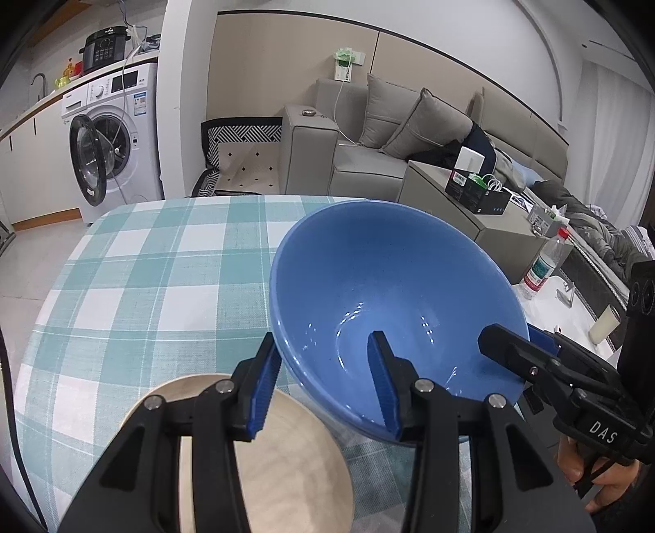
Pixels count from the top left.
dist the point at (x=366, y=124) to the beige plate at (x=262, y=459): 1.544 m
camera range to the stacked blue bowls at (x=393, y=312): 0.201 m
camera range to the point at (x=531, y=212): 0.624 m
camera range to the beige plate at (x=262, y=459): 0.164 m
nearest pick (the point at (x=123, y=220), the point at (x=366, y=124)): the point at (x=123, y=220)
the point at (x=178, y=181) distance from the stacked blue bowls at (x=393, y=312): 1.284 m
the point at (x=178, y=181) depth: 1.062 m
